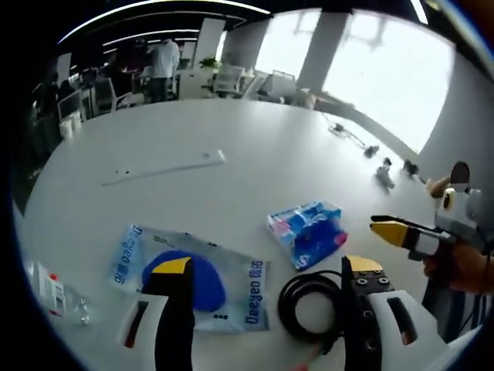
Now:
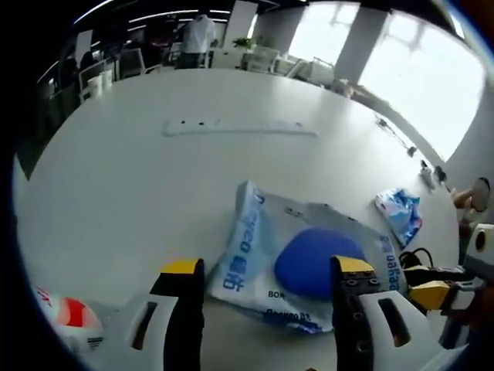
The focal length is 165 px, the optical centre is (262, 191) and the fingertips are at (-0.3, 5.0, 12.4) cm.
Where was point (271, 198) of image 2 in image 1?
[146, 230]
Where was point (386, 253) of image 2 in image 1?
[252, 279]
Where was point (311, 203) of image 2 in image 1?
[176, 232]
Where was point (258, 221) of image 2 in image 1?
[134, 247]
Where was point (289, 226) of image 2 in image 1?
[154, 249]
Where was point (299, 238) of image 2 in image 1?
[158, 259]
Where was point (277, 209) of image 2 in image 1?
[149, 238]
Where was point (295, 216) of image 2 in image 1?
[161, 242]
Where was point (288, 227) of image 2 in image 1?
[153, 250]
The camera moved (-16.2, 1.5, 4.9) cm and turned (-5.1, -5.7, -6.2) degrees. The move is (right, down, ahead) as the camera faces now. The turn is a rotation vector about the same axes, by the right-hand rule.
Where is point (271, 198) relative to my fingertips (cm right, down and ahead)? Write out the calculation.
Same point in image 1: (146, 230)
Lens distortion: too large to triangulate
Depth by eye ≈ 16.0 cm
Right of the camera = (x - centre x) × depth / focal length = (271 - 262) × 16.0 / 165 = 0.9 cm
Down from the camera = (y - centre y) × depth / focal length = (198 - 191) × 16.0 / 165 = 0.7 cm
From the fingertips = (right, down, depth) - fingertips = (0.9, 0.7, 16.0) - (-0.3, 5.0, 12.4) = (1.2, -4.3, 3.6) cm
Is that point where the fingertips would close? no
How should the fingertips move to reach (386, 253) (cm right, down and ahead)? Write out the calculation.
Same point in image 1: (252, 279)
Lens distortion: too large to triangulate
Depth by eye ≈ 15.4 cm
Right of the camera ≈ 15.7 cm
Down from the camera ≈ 8.0 cm
From the fingertips = (right, down, depth) - fingertips = (15.7, 8.0, 15.4) - (-0.3, 5.0, 12.4) = (16.0, 3.0, 3.0) cm
Is that point where the fingertips would close? no
